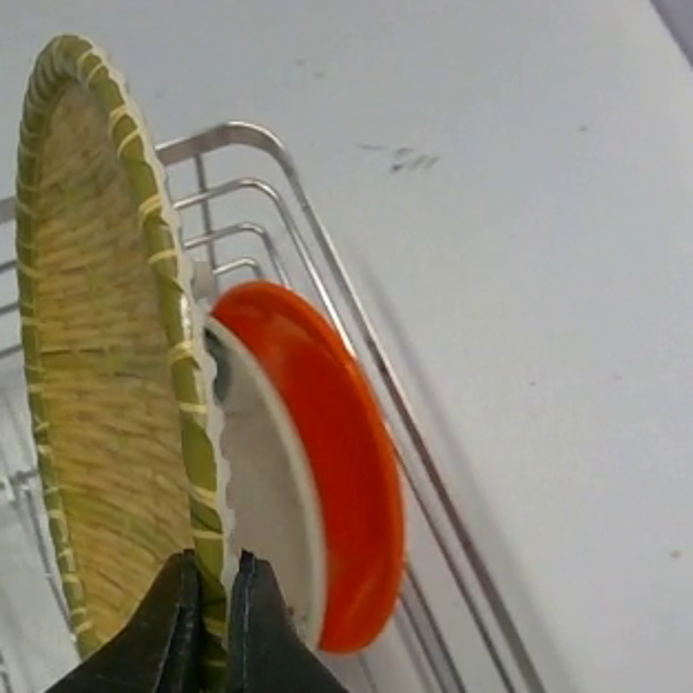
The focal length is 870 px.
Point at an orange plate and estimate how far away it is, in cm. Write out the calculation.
Location: (319, 384)
Edge pixels: (272, 284), (382, 627)
Span in the image = √((382 − 272)² + (627 − 284)²) = 360 px
True span ≈ 12.8 cm
Depth = focal length × true span / span in the image = 870 × 12.8 / 360 = 30.9 cm
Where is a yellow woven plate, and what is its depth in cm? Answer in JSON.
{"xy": [114, 357], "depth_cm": 21.6}
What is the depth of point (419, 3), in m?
0.493
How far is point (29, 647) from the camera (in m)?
0.410
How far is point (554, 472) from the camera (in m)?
0.431
